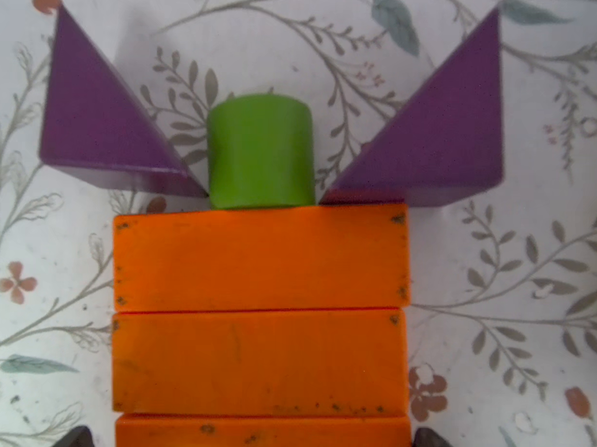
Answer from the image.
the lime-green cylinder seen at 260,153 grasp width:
33 millimetres
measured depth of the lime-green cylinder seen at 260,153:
95 millimetres
